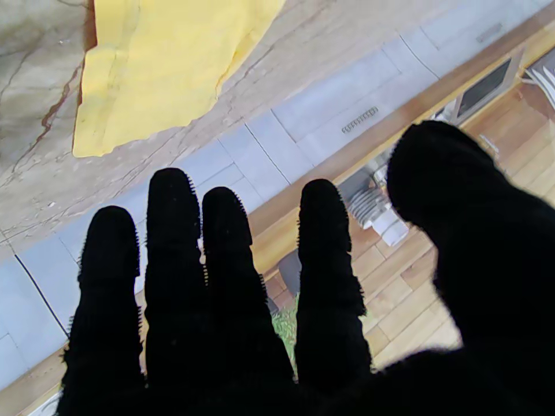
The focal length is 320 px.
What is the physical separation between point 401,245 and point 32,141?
45.4 centimetres

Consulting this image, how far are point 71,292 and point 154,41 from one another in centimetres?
32.2

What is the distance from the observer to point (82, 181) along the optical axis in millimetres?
281

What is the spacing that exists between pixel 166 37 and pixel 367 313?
1.322 ft

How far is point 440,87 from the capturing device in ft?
1.92

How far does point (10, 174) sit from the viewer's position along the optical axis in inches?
7.84

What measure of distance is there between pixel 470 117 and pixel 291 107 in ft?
1.03

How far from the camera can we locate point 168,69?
0.691ft

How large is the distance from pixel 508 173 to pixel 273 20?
0.49 m

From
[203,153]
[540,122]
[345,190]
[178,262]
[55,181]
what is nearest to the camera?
[178,262]

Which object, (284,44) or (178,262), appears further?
(284,44)

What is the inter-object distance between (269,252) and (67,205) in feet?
0.84

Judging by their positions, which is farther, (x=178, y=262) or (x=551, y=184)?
(x=551, y=184)

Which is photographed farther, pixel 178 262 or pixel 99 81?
pixel 99 81

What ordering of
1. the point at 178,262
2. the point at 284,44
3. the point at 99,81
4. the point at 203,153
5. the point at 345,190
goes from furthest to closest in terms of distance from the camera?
the point at 345,190, the point at 203,153, the point at 284,44, the point at 99,81, the point at 178,262

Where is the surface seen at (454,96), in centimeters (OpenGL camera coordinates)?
(30.5, 19.5, -58.3)

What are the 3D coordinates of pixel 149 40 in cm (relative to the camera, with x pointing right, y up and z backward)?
(-7.4, 9.7, -17.4)

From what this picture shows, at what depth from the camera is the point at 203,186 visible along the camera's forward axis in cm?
43.6

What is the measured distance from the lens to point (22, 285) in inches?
13.50

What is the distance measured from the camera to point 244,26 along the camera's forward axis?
225mm

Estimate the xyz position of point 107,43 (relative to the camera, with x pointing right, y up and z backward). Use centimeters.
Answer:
(-8.9, 8.6, -15.5)

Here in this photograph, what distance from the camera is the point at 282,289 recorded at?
1.424 ft

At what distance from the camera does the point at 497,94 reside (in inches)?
23.77
